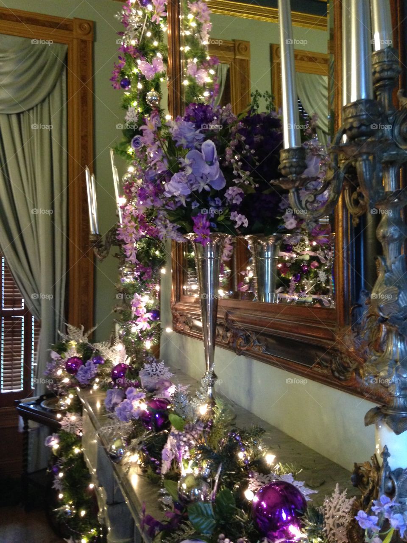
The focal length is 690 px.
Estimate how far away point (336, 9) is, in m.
1.46
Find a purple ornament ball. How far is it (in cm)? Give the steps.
Pixel: (156, 415)
Edges: (151, 429), (161, 398)
Span in the image = sqrt((161 - 151)^2 + (429 - 398)^2) = 33 px
Physical span: about 7.7 cm
Depth = focal length * physical span / span in the image = 690 * 7.7 / 33 = 161.0 cm
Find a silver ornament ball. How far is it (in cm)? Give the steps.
Pixel: (193, 488)
Edges: (178, 486), (210, 492)
Span in the image = sqrt((210 - 178)^2 + (492 - 486)^2) = 33 px
Physical span: about 5.9 cm
Depth = focal length * physical span / span in the image = 690 * 5.9 / 33 = 123.4 cm
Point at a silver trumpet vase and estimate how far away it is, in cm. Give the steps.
Pixel: (208, 300)
Edges: (210, 234), (210, 410)
Span in the image = 410 - 234 = 176 px
Physical span: about 44.3 cm
Depth = focal length * physical span / span in the image = 690 * 44.3 / 176 = 173.7 cm
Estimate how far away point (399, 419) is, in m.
1.04
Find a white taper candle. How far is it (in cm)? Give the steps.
Pixel: (116, 184)
Edges: (111, 149), (121, 224)
Span in the image = sqrt((121 - 111)^2 + (224 - 149)^2) = 76 px
Physical span: about 27.5 cm
Depth = focal length * physical span / span in the image = 690 * 27.5 / 76 = 249.7 cm
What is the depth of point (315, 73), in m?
1.50
